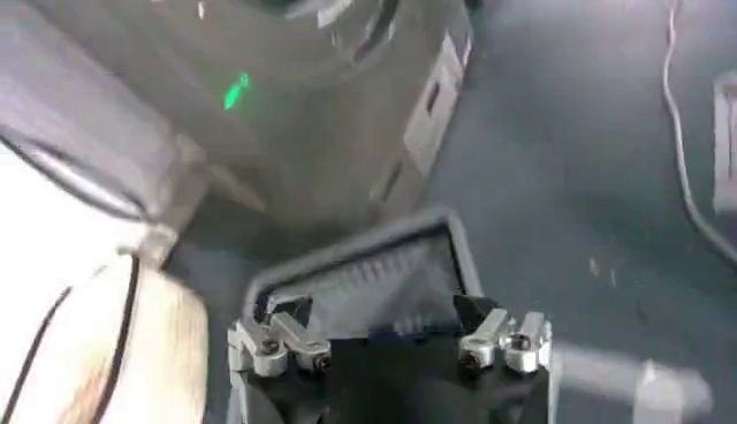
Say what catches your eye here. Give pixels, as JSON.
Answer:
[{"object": "dryer", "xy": [310, 105]}, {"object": "grey basket", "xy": [357, 271]}]

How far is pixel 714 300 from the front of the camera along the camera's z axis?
0.358m

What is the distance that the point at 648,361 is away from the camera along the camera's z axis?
35.6cm
